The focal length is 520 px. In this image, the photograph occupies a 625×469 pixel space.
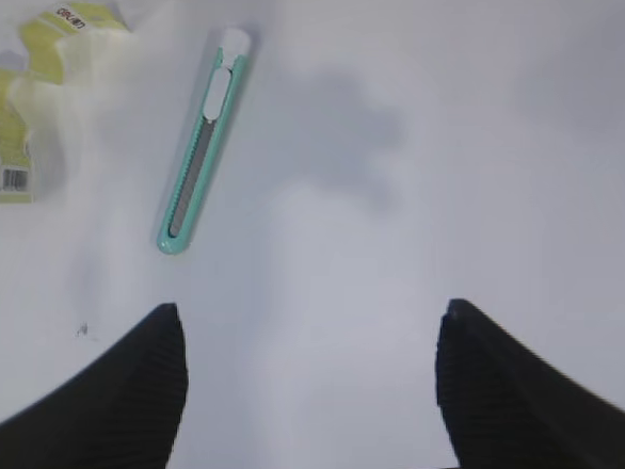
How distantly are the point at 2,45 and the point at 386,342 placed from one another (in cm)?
26.9

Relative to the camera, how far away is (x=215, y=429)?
11.95 inches

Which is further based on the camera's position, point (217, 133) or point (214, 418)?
point (214, 418)

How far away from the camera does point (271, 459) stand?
0.998 ft

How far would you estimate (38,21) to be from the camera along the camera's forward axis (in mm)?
257

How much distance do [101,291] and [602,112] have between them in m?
0.291

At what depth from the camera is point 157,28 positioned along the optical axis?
284 mm

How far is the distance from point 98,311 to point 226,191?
0.099 meters

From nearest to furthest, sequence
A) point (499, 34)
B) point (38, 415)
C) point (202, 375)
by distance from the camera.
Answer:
point (38, 415), point (499, 34), point (202, 375)

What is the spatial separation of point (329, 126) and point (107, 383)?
220 mm

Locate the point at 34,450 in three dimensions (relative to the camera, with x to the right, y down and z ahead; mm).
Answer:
(-35, 27, 67)

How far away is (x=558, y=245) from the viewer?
0.287 meters

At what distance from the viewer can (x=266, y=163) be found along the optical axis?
0.288 metres

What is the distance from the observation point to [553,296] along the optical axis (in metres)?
0.290

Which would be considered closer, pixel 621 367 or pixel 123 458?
pixel 123 458

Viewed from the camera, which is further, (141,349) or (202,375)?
(202,375)

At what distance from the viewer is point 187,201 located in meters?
0.285

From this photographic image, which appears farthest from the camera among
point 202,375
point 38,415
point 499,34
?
point 202,375

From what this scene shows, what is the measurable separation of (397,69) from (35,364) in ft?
0.856

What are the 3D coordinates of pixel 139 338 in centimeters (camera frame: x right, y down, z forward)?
(-3.2, 1.9, 9.9)

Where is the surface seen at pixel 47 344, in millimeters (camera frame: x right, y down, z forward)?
(-150, 62, 302)

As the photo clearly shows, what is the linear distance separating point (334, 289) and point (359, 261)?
0.021m

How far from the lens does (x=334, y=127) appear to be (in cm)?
28.5
